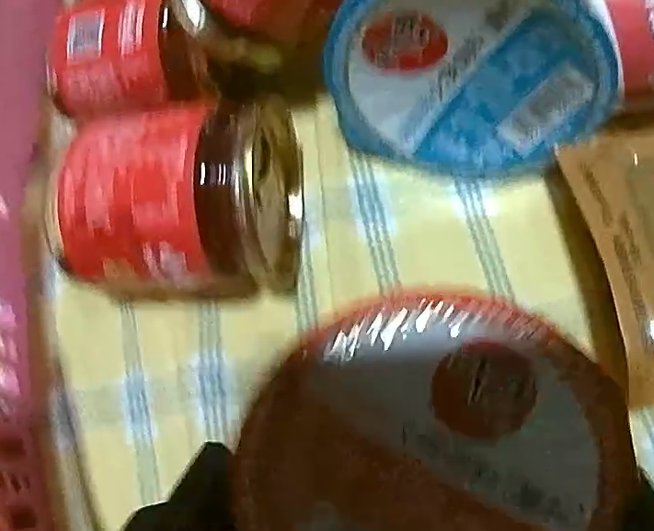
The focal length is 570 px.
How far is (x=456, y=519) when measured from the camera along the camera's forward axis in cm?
8.7

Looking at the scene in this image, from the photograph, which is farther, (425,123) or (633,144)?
(425,123)

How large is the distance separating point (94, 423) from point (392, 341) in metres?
0.10

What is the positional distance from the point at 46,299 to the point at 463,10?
15.3cm

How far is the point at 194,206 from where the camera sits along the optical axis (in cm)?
12.6

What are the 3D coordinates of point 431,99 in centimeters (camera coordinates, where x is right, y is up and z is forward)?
(2.7, 4.4, 14.5)

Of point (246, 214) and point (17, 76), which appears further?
point (17, 76)

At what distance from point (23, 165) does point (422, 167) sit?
0.473 feet

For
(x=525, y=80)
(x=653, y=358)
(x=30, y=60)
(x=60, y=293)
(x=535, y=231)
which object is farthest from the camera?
(x=30, y=60)

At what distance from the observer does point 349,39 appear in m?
0.13

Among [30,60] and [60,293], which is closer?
[60,293]

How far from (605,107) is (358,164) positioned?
7.3 centimetres

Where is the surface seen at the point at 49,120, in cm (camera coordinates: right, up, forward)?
(-11.0, 5.7, 20.0)

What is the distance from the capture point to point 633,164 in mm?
127

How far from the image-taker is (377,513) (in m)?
0.09

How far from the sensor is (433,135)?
15.5 cm

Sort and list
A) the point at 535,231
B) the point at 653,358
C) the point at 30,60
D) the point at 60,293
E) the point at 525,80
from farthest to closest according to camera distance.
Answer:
1. the point at 30,60
2. the point at 60,293
3. the point at 535,231
4. the point at 525,80
5. the point at 653,358

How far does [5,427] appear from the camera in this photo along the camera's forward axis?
0.15 meters

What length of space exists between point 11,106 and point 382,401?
175 mm

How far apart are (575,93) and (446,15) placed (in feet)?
0.12

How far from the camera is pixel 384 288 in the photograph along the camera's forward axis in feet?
0.51

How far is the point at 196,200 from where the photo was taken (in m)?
0.13

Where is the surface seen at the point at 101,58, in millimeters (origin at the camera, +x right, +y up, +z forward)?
(-69, 62, 153)
